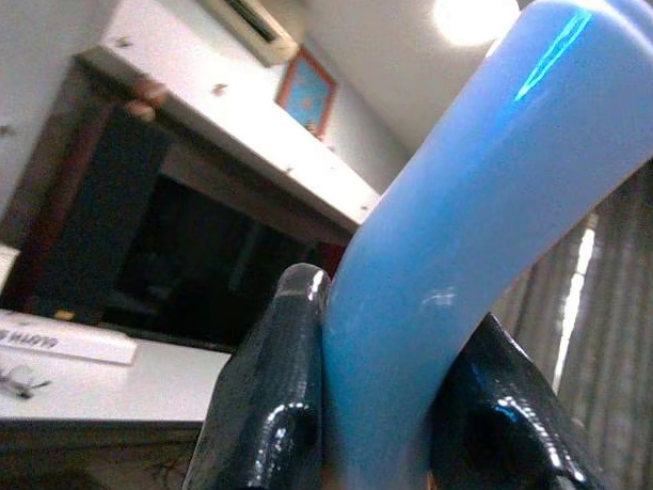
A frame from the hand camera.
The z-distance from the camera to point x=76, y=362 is 36.9 in.
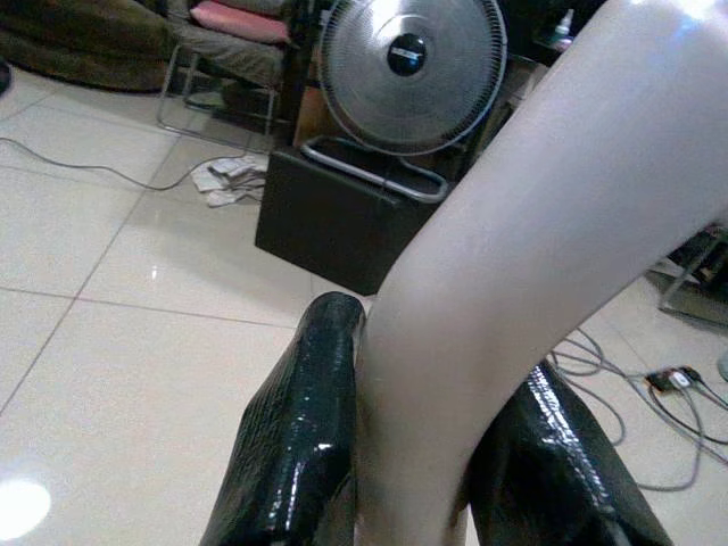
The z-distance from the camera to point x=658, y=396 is 45.9 in.
